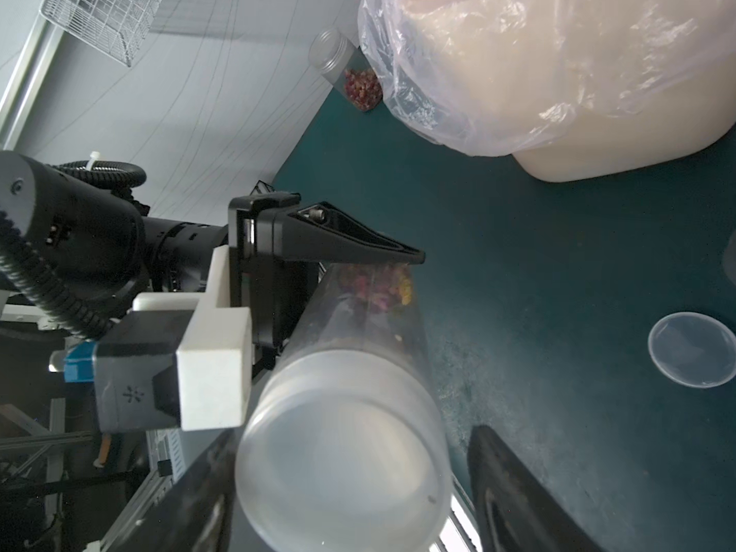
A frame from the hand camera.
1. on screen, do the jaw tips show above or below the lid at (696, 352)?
Below.
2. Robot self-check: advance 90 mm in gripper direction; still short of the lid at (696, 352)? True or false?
True.
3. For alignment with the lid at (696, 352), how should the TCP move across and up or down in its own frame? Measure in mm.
281 right / 108 down
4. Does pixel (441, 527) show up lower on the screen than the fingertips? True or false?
True.
